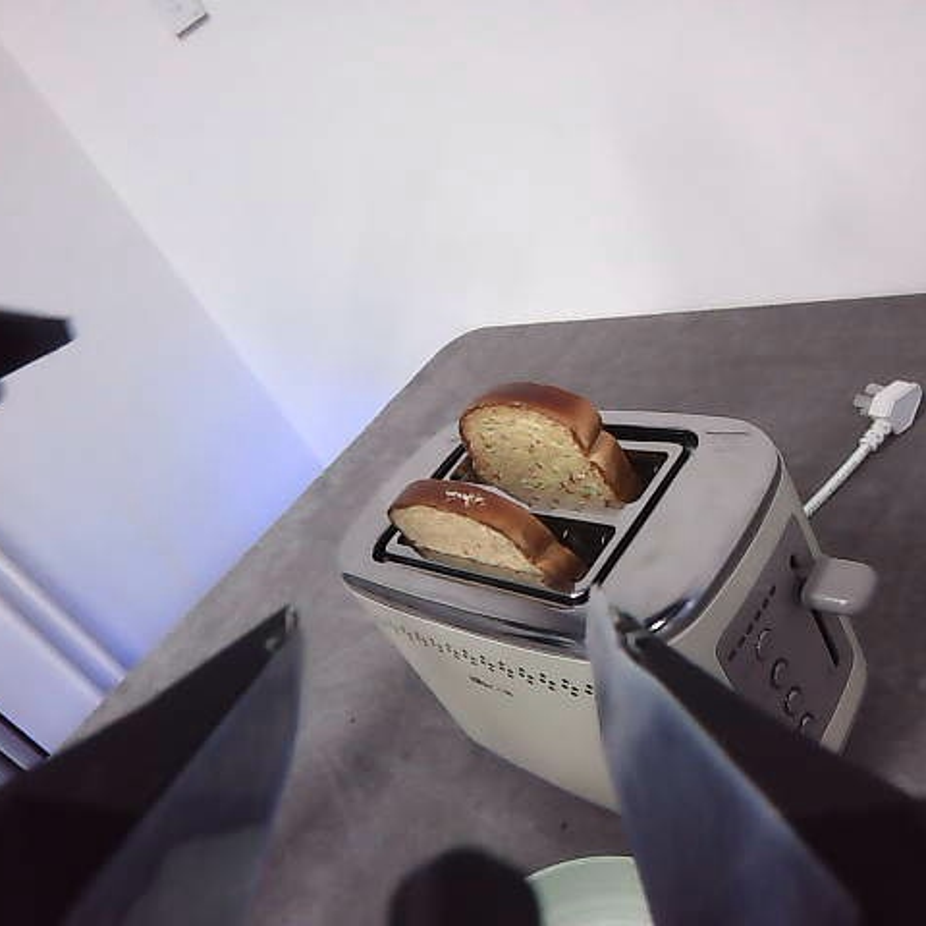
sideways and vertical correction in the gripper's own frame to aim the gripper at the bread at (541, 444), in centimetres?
right 4.9; down 8.8
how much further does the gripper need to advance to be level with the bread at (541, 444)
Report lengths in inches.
12.7
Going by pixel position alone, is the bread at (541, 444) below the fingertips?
no
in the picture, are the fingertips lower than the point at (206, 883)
no
